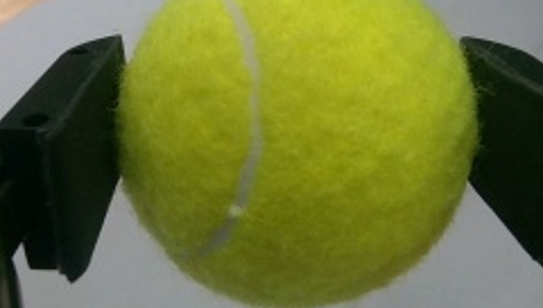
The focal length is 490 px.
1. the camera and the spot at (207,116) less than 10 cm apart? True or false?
true
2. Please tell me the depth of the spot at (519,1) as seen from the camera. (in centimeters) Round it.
Estimated at 37 cm.
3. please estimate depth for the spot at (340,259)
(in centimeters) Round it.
About 8 cm.
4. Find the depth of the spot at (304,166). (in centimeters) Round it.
The camera is 8 cm from the spot at (304,166).
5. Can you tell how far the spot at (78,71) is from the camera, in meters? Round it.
0.09 m, roughly.
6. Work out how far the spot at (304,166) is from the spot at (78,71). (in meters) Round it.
About 0.05 m.
